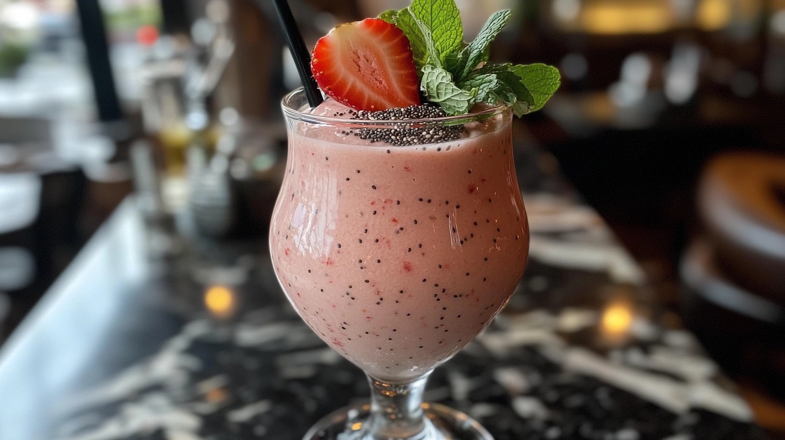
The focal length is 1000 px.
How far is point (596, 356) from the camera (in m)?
0.47
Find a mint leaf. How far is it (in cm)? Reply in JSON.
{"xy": [483, 41], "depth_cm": 34.6}
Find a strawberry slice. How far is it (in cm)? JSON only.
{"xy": [366, 66], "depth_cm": 34.4}
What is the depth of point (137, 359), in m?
0.47
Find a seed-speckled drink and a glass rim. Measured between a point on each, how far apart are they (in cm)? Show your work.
Seed-speckled drink: pixel (397, 236), depth ≈ 34.6 cm
Glass rim: pixel (381, 123), depth ≈ 33.4 cm
Gap across the image ≈ 3.8 cm
Depth gap = 34.6 − 33.4 = 1.2 cm
Distance = √(gap across the image² + depth gap²) = √(3.8² + 1.2²) = 4.0 cm
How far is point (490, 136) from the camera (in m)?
0.36
